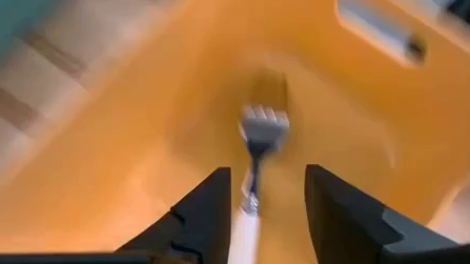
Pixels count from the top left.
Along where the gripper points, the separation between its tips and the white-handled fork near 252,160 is 3.1 inches.
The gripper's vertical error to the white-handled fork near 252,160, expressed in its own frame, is 1.3 inches down.
